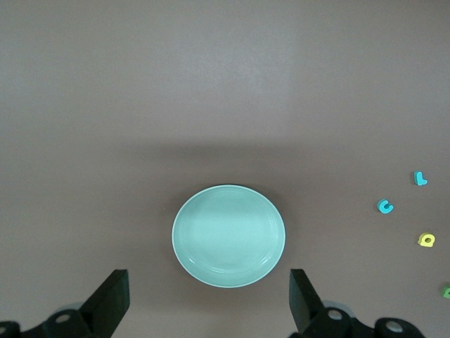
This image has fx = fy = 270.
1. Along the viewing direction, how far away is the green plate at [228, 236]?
50.0 centimetres
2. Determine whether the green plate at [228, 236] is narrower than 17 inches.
yep
